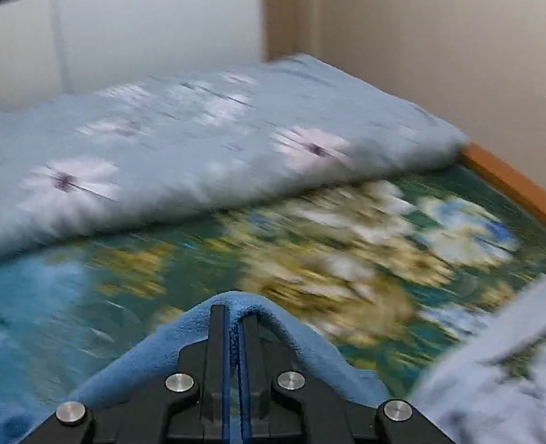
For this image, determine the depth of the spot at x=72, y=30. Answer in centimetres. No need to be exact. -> roughly 122 centimetres
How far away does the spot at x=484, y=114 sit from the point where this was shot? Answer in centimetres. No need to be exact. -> roughly 150 centimetres
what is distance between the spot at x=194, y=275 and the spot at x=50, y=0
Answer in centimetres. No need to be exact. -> roughly 151 centimetres
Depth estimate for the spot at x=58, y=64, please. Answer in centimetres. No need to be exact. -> roughly 127 centimetres
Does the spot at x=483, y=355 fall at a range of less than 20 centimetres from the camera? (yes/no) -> no
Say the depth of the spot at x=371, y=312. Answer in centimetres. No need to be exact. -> roughly 42 centimetres
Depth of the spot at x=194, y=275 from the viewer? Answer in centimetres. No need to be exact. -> roughly 47 centimetres
